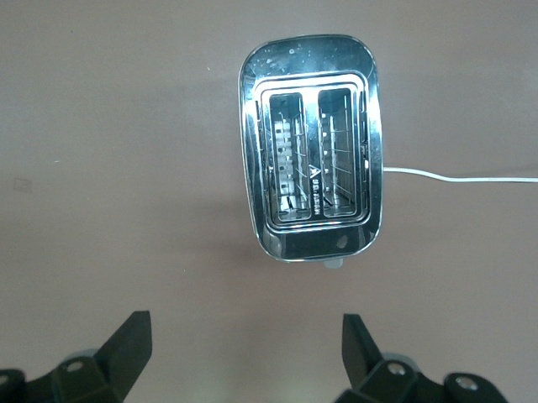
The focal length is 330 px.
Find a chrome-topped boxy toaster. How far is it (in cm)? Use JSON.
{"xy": [308, 102], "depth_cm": 34.9}
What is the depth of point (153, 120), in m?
0.524
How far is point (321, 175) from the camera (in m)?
0.362
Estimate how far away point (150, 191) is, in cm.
54.6
